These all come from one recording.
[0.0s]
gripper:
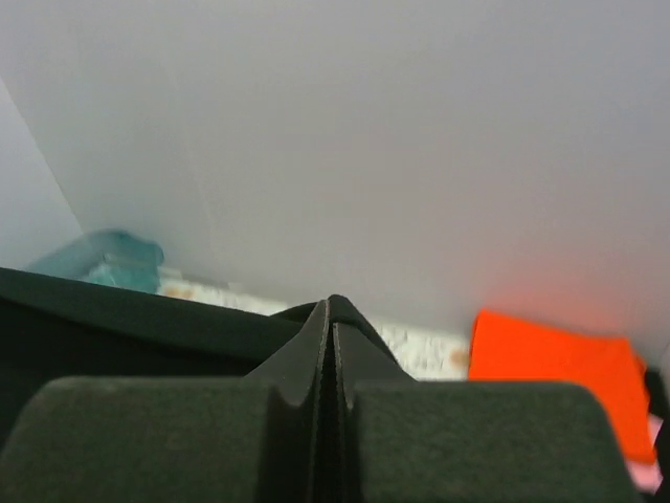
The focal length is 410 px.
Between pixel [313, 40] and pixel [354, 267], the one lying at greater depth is pixel [354, 267].
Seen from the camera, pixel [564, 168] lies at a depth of 53 centimetres.
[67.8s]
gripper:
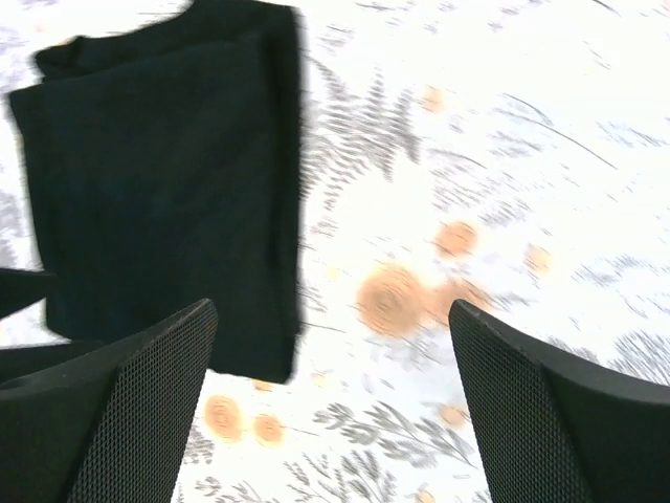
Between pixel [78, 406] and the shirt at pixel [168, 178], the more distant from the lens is the shirt at pixel [168, 178].
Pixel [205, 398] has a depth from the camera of 33 centimetres.
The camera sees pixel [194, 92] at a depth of 29 centimetres.
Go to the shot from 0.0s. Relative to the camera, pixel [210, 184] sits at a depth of 76 centimetres.
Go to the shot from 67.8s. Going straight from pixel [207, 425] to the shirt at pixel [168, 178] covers 20 centimetres.
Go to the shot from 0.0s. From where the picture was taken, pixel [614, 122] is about 48 centimetres away.
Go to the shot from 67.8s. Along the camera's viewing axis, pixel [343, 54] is 25 centimetres out.
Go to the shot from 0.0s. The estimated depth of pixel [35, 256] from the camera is 89 centimetres.
